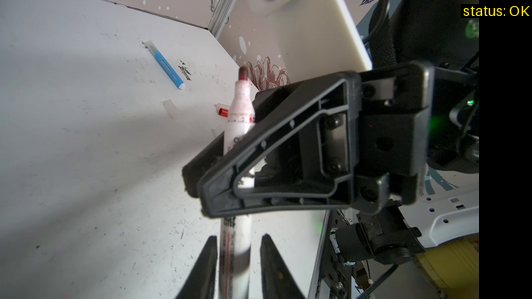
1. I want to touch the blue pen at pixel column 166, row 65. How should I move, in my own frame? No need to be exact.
155 mm left, 70 mm up and 350 mm forward, gripper frame.
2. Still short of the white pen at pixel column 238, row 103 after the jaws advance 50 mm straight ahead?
No.
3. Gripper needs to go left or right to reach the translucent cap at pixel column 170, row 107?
I'd say left.
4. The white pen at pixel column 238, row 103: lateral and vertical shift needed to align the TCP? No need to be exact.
1 mm right and 67 mm up to line up with the white pen at pixel column 238, row 103.
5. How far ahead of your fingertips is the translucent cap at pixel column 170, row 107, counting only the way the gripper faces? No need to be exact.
The translucent cap at pixel column 170, row 107: 264 mm.
